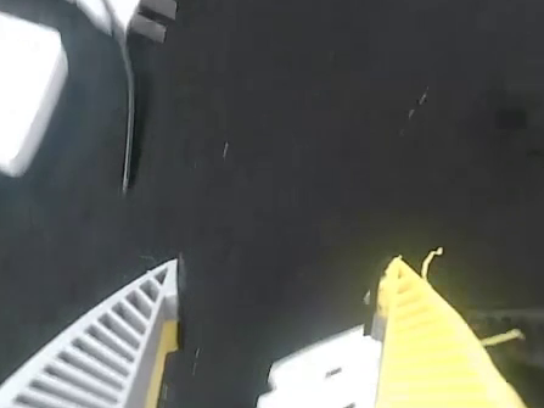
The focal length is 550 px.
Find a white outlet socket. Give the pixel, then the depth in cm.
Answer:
(325, 403), 18.1 cm

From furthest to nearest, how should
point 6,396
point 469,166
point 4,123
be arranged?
1. point 469,166
2. point 4,123
3. point 6,396

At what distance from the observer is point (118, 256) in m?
0.196

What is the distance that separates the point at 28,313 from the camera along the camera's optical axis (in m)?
0.184

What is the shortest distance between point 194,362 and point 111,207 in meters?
0.063

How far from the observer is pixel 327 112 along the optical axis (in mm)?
231

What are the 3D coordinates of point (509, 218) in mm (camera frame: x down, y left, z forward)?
(6, -97, 234)

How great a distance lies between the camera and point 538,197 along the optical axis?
9.45 inches

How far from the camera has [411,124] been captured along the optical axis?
23.7 centimetres

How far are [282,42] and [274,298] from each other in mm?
108

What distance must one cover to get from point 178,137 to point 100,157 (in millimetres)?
31

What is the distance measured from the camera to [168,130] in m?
0.213

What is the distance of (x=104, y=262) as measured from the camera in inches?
7.63

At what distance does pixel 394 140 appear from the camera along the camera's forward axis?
0.234 meters

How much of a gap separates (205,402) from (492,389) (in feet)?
0.402

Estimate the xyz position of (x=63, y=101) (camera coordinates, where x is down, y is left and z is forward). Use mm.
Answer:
(-39, 79, 206)

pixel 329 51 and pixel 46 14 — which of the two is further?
pixel 329 51

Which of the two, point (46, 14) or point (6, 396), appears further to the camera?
point (46, 14)
